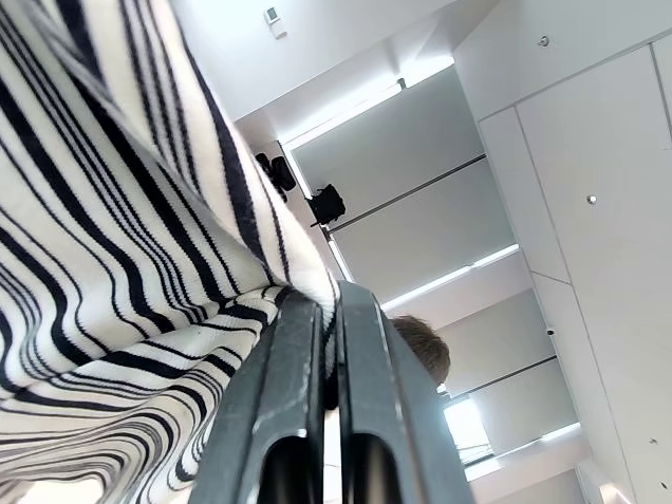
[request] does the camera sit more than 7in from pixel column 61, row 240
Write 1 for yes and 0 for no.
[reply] 0
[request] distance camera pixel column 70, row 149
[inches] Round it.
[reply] 3in
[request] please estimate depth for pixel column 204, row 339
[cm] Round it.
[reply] 11cm
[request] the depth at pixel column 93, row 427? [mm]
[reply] 114mm
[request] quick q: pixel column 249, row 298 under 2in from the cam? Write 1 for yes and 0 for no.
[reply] 0
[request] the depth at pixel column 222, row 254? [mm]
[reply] 90mm
